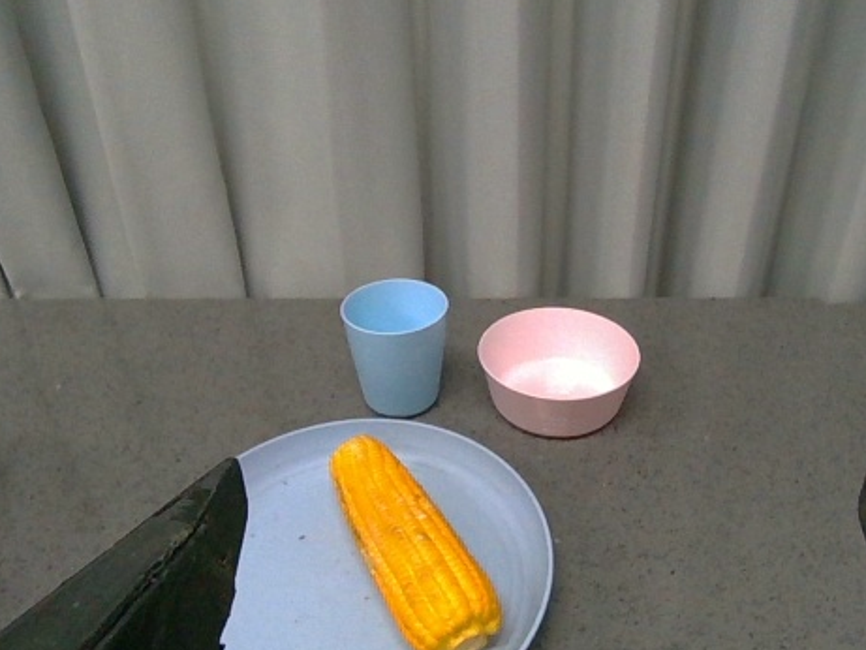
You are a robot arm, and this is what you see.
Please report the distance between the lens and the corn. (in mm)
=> 369
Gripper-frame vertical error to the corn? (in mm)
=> down by 234
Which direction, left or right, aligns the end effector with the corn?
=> left
